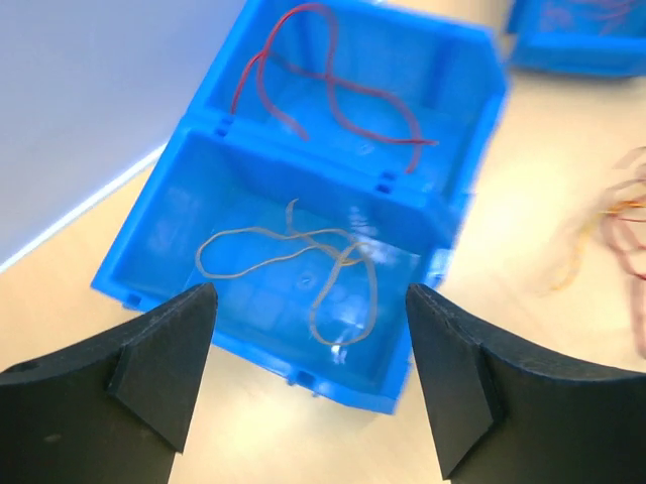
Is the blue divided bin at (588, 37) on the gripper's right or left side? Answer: right
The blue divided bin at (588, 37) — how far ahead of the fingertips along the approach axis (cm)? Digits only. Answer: 30.1
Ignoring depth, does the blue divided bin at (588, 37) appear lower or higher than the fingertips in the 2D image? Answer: higher
